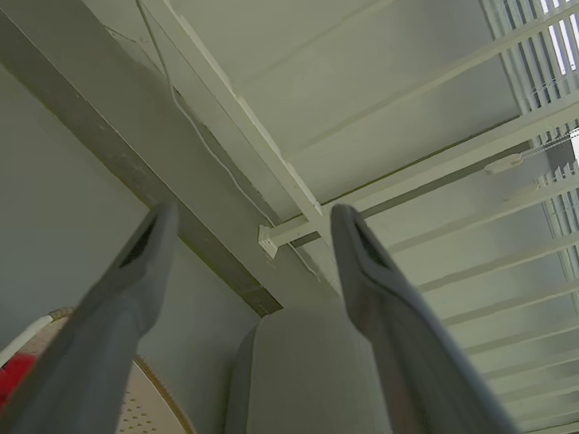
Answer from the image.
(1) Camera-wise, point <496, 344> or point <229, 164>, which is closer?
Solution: Point <229, 164>
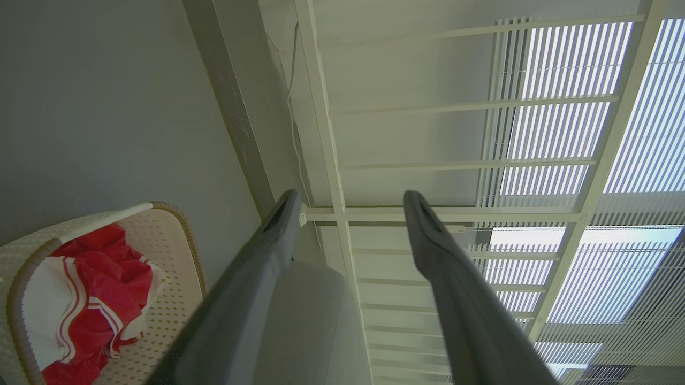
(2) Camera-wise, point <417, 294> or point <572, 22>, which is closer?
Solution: Point <572, 22>
